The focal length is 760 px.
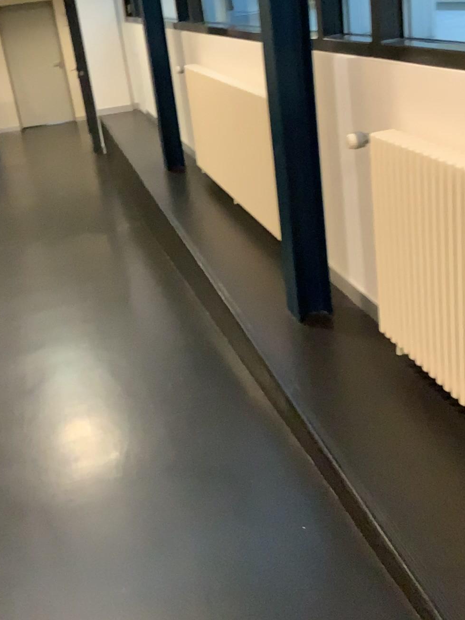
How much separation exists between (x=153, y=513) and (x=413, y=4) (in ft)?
6.36

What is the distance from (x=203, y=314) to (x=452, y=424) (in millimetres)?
1877

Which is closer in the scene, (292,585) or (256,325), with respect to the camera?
(292,585)

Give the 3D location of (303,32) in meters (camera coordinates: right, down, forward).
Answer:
(0.27, -1.06, 2.84)

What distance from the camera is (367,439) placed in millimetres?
2416

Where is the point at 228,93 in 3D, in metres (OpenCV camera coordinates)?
(-0.02, -1.21, 4.19)

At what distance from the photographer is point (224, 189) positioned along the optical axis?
473 cm

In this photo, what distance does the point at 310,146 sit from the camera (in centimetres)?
301

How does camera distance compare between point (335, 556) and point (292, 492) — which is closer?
point (335, 556)

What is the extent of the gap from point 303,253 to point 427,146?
3.08 feet

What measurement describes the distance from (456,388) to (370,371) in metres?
0.46

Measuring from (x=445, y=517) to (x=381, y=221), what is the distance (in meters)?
0.95

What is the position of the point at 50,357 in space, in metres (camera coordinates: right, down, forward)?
(-0.91, 0.23, 3.83)

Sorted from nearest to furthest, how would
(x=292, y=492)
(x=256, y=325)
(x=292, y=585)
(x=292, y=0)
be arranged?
1. (x=292, y=585)
2. (x=292, y=492)
3. (x=292, y=0)
4. (x=256, y=325)

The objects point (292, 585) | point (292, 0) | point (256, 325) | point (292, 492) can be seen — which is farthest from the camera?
point (256, 325)

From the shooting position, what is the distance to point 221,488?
2.50 meters

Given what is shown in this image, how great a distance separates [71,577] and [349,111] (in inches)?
74.2

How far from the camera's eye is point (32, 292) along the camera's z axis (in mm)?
4857

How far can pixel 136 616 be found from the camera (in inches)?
78.9

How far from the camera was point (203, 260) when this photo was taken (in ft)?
13.7

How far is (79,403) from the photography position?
10.8 feet

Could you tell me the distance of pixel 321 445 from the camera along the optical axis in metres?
2.44
